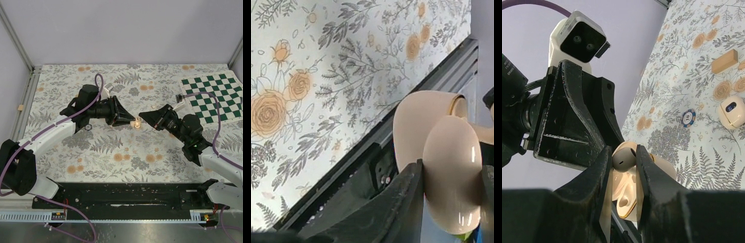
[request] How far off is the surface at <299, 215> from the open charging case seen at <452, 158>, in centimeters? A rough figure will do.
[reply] Roughly 32 centimeters.
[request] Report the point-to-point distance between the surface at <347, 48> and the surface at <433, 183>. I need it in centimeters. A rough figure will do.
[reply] Roughly 31 centimeters.
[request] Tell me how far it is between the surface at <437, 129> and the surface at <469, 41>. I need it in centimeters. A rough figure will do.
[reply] Roughly 66 centimeters.
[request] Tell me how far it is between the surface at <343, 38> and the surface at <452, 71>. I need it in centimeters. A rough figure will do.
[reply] Roughly 32 centimeters.
